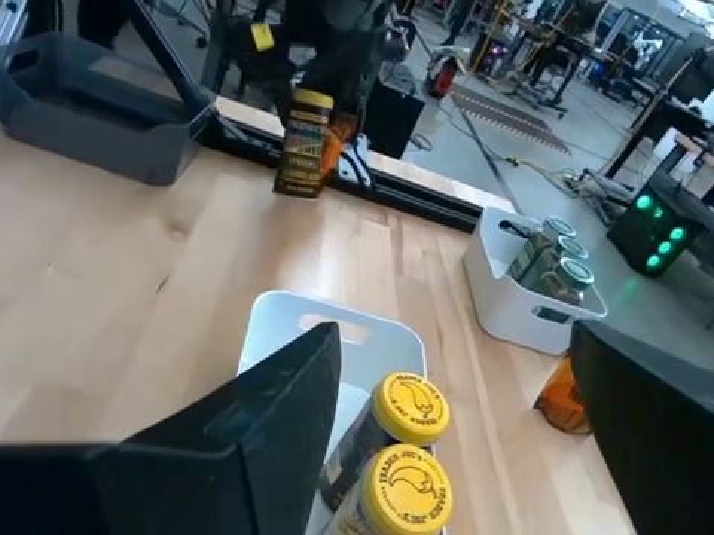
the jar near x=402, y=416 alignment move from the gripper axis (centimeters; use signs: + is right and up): (-1.1, -12.8)
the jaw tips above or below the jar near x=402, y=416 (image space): above
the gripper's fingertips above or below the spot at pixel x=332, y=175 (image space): below
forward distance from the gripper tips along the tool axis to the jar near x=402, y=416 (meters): 0.138
